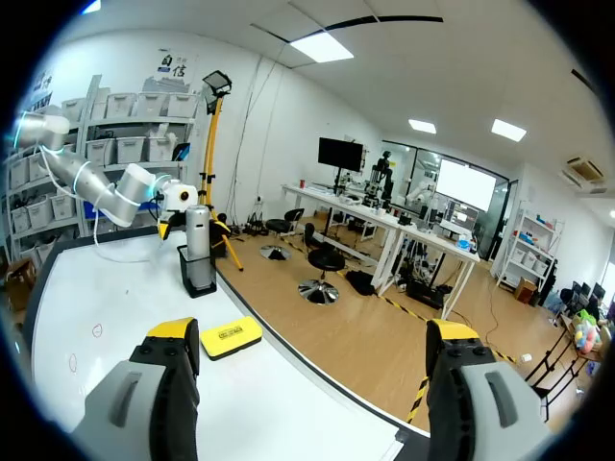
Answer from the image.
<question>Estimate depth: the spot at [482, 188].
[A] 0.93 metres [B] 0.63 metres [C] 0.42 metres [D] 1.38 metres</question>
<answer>[D]</answer>
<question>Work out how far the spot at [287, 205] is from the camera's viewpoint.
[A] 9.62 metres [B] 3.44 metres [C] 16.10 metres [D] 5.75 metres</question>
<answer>[B]</answer>
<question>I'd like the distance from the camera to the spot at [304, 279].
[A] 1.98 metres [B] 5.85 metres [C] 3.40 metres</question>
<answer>[A]</answer>
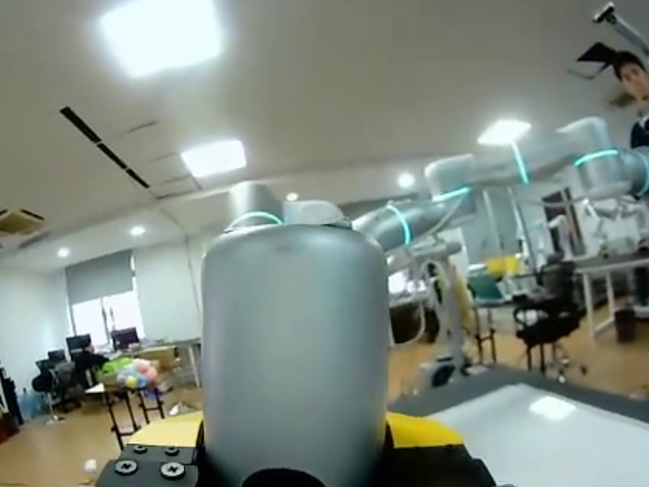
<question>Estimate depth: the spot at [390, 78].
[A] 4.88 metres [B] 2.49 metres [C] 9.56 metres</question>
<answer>[B]</answer>
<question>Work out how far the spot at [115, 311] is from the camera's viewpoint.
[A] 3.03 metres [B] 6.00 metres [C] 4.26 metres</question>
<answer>[C]</answer>
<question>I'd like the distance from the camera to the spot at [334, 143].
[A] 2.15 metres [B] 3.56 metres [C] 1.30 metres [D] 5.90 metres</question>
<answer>[B]</answer>
